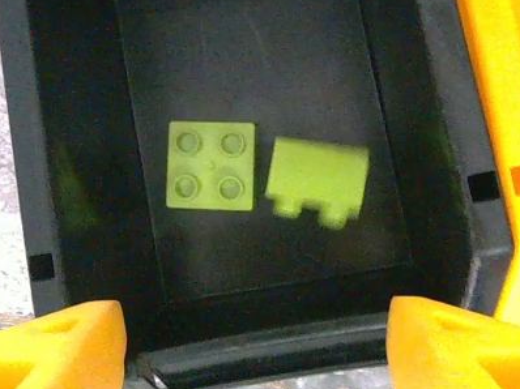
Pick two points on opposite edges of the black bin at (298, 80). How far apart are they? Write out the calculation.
True size ≈ 11.9 cm
Opposite edges: (10, 118), (468, 58)
Apparent size = √((468 − 10)² + (118 − 58)²) = 462 px
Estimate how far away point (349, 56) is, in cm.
20.2
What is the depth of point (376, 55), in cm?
19.3
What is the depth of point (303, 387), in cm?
19.8
